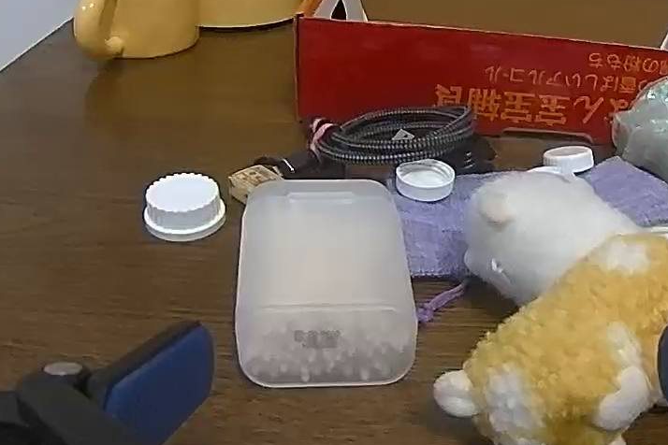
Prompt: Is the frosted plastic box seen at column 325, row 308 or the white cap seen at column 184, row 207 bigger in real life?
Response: The frosted plastic box

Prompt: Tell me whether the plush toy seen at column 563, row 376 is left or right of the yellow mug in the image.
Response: Right

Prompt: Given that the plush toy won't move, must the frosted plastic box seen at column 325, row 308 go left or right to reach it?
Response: Right

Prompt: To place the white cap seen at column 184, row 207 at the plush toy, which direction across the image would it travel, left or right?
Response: Right

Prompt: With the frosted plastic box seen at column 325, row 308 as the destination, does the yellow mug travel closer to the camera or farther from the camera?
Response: Closer

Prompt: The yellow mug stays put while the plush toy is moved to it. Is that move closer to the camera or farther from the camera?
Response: Farther

